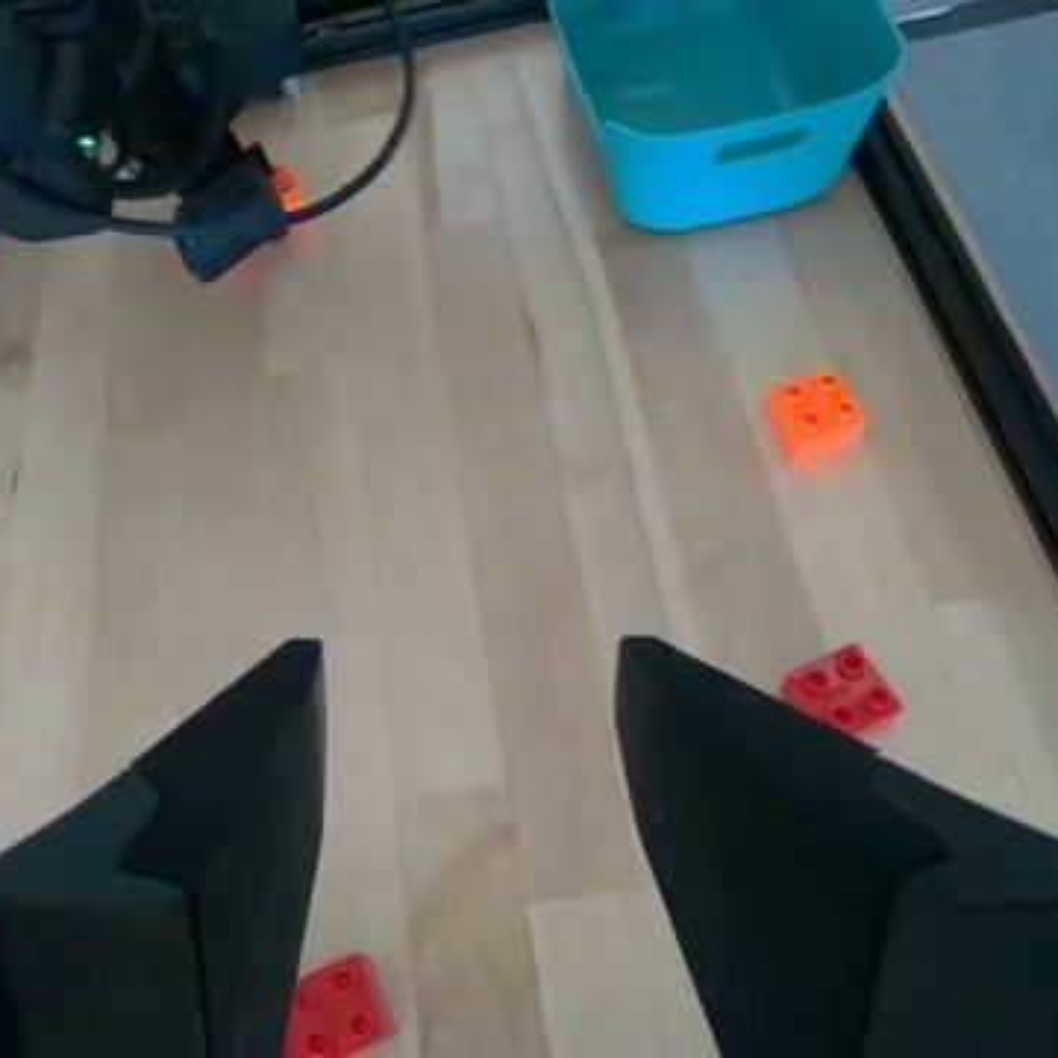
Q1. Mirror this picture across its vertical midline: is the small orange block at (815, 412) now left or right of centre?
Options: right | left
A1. left

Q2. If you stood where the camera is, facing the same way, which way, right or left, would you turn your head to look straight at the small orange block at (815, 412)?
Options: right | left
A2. right

